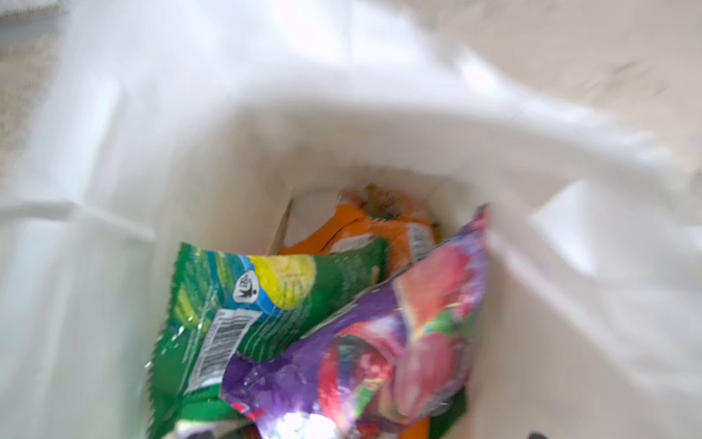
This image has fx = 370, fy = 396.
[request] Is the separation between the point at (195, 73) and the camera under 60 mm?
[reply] no
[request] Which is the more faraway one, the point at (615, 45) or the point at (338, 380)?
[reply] the point at (615, 45)
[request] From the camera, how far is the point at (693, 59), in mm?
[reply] 405 mm
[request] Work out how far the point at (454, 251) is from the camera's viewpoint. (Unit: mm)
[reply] 171 mm
